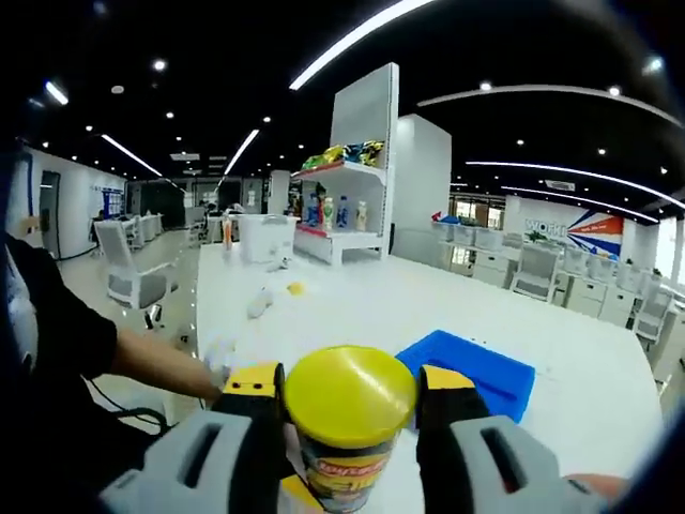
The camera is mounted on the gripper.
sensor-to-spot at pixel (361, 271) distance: 109.1cm
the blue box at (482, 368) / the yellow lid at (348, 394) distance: 39.2cm
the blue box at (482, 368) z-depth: 34.1cm
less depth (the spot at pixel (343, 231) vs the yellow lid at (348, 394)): the yellow lid at (348, 394)
